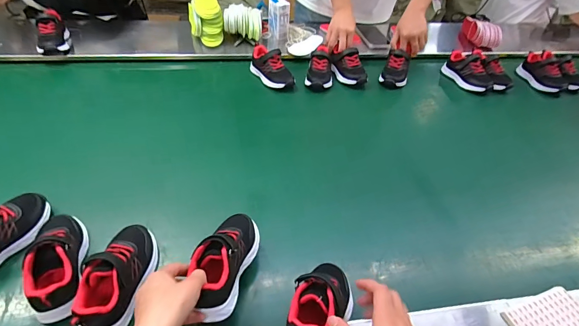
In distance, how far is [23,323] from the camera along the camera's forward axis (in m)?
0.445

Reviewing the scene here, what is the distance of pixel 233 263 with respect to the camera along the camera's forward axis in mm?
445

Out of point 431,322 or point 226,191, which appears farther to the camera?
point 226,191

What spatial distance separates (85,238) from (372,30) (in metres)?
1.064

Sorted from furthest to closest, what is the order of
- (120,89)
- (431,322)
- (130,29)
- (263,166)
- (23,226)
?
(130,29) > (120,89) > (263,166) > (23,226) > (431,322)

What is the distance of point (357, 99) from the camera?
0.937 m

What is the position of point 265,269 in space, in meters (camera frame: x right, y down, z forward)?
(-0.039, 0.170, 0.535)

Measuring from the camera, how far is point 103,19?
3.625ft

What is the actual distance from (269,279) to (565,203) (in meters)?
0.639

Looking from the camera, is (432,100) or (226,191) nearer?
(226,191)

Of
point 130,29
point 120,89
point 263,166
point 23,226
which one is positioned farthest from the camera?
point 130,29

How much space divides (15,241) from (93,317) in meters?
0.206

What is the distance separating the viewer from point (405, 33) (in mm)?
952

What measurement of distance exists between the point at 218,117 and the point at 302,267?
42.9 cm

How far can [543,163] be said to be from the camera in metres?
0.805

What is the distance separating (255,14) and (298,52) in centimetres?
18.1

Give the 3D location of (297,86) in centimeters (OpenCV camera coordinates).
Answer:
(2.2, -21.1, 92.6)

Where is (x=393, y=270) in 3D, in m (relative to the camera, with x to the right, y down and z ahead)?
(0.167, 0.174, 0.543)

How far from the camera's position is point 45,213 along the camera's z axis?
0.550 m

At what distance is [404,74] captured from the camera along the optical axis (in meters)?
0.954

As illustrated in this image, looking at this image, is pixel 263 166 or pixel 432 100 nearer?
pixel 263 166

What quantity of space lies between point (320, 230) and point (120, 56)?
30.52 inches

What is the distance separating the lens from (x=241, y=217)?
1.732 ft
